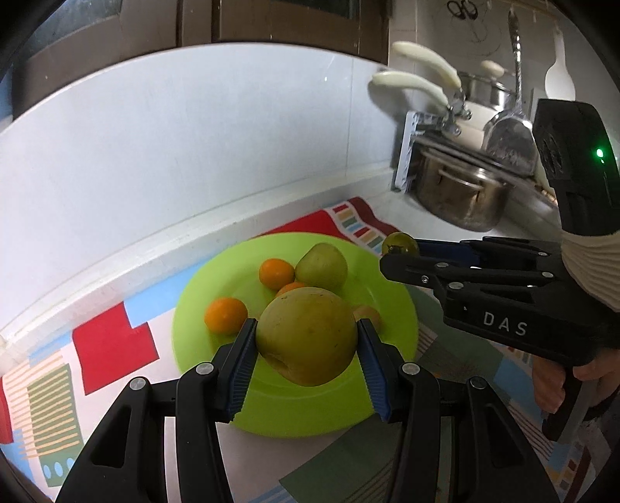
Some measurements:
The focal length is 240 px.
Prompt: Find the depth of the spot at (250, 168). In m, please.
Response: 0.258

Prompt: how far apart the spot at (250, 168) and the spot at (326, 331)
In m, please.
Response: 0.226

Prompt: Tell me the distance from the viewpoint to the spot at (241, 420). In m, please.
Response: 0.131

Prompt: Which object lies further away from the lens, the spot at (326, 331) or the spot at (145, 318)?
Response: spot at (145, 318)

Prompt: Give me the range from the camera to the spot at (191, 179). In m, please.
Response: 0.218

